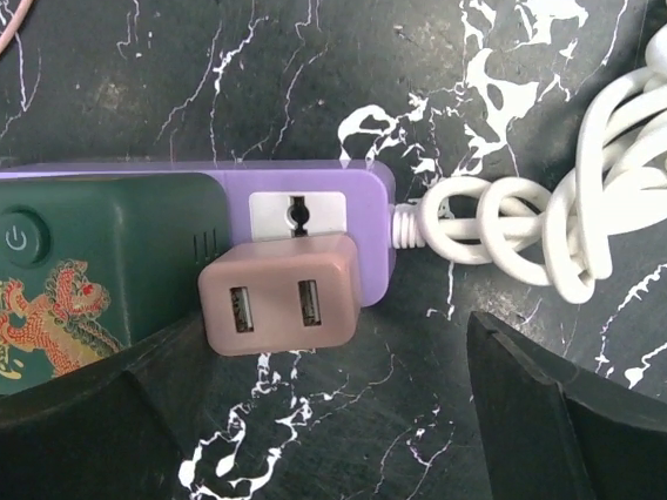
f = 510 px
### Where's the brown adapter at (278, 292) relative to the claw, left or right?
left

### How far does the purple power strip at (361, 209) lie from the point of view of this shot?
16.7 cm

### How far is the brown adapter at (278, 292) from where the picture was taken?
13.1 cm

